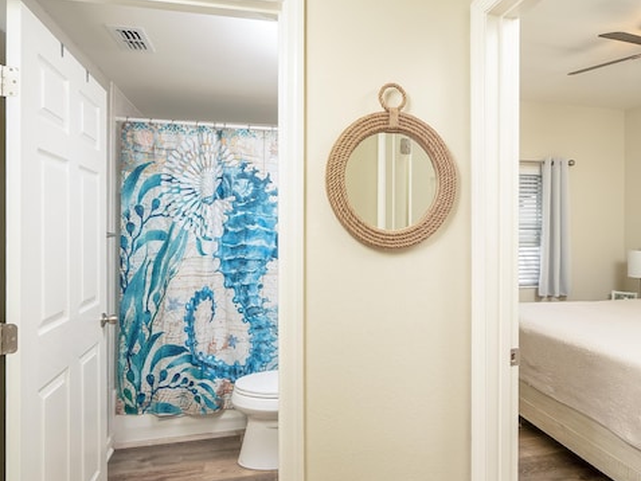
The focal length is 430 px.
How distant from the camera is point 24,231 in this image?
1.40 m

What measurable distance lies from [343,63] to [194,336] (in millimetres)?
2041

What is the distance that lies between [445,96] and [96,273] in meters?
1.63

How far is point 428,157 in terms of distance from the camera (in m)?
1.45

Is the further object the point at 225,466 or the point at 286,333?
the point at 225,466

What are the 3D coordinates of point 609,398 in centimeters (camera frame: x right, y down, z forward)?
(148, 81, 214)

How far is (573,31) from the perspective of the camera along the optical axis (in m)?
2.62

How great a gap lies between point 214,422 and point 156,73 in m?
2.32

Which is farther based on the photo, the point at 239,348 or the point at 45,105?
the point at 239,348

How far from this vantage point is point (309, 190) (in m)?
1.39

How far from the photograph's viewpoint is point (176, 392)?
2.79 metres

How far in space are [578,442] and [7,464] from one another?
2.65 metres

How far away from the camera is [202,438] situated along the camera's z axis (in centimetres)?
287

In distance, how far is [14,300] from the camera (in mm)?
1372

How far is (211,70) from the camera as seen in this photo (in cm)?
281

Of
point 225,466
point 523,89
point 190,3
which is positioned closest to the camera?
point 190,3

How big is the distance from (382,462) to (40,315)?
1246 mm

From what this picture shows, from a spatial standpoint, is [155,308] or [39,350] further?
[155,308]

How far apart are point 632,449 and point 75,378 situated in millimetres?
2546

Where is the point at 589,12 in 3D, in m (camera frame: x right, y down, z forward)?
(1.52, -1.29, 2.38)

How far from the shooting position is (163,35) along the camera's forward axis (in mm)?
2310

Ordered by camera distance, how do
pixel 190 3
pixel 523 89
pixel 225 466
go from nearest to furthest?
1. pixel 190 3
2. pixel 225 466
3. pixel 523 89

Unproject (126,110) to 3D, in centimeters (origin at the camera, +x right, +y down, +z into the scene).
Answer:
(-144, -96, 330)
